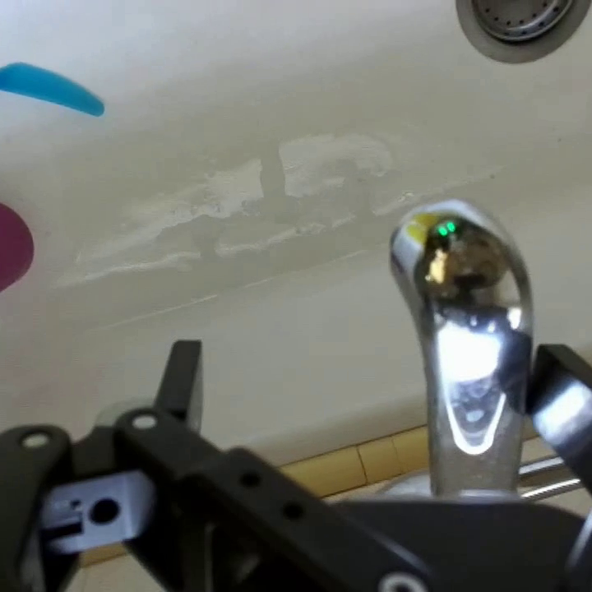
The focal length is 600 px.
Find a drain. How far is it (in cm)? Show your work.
Position in the image: (515, 30)
Endpoints: (464, 31), (574, 31)
Size in pixels = 574 - 464 = 110 px
Actual size ≈ 9.0 cm
Distance = focal length * actual size / size in pixels = 600 * 9.0 / 110 = 49.1 cm
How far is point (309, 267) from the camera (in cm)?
53.2
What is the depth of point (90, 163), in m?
0.49
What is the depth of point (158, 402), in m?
0.13
